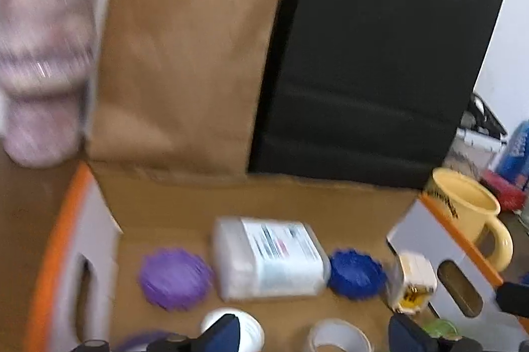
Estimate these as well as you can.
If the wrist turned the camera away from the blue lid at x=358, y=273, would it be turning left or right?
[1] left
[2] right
1
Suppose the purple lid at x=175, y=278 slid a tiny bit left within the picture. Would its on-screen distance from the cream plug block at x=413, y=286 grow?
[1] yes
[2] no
1
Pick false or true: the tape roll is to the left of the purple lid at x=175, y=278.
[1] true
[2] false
2
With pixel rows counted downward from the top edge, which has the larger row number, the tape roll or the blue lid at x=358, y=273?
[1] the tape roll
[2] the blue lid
1
